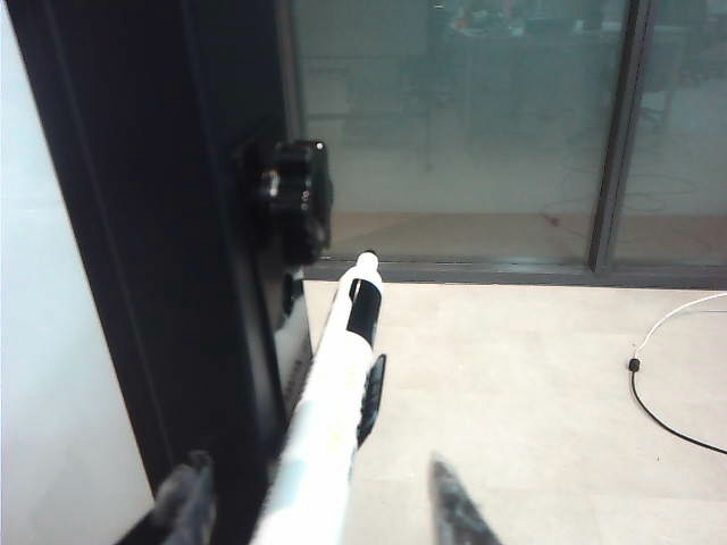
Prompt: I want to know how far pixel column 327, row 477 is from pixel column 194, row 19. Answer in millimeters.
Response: 78 mm

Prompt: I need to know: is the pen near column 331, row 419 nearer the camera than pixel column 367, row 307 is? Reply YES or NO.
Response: YES

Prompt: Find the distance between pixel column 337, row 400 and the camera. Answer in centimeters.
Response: Roughly 11.1 cm.

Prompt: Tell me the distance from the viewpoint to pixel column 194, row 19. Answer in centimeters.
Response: Its depth is about 6.9 cm.

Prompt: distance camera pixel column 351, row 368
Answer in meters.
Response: Depth: 0.120 m.

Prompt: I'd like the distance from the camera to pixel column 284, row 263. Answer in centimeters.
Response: Roughly 10.1 cm from the viewpoint.

